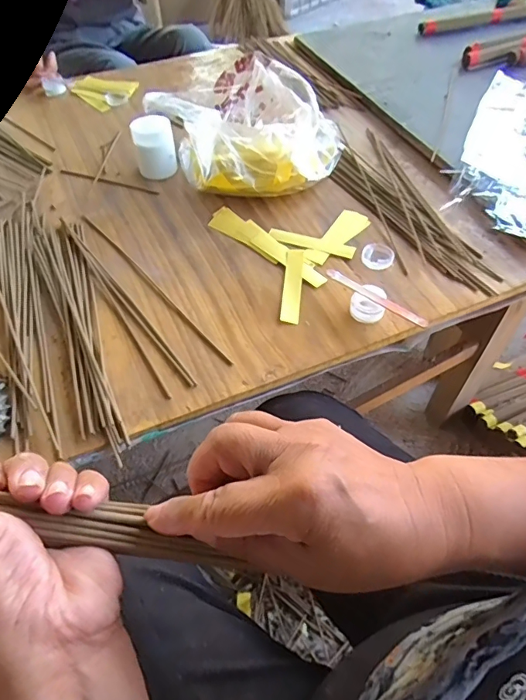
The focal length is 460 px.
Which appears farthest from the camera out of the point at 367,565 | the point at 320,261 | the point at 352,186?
the point at 352,186

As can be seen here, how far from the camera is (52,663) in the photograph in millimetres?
173

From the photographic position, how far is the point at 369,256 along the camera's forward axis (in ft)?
1.81

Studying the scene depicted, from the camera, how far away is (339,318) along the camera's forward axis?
1.645 ft

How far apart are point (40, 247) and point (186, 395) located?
0.940 ft

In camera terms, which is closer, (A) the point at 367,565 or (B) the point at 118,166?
(A) the point at 367,565

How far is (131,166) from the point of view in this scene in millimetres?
676

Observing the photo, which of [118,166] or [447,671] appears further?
[118,166]

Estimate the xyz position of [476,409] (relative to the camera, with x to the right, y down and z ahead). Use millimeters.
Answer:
(390, 109, 836)

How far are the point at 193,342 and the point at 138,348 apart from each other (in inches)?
2.25

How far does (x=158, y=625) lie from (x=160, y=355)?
9.56 inches

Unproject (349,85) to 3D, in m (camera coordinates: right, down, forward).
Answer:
(0.149, -0.458, 0.796)

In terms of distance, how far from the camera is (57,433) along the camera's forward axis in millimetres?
414

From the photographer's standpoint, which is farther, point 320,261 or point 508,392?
point 508,392

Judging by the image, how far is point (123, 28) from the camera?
1127 mm

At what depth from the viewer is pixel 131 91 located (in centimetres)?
81.6

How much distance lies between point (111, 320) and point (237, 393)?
16.9 centimetres

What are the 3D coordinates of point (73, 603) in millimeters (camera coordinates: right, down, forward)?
(-77, 103, 185)

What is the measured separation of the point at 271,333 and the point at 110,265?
22.0 centimetres

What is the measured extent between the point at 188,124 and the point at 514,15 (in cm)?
80.1

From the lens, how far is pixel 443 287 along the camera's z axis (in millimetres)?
524

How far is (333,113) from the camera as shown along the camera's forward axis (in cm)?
76.1

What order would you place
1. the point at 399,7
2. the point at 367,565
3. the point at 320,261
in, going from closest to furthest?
1. the point at 367,565
2. the point at 320,261
3. the point at 399,7
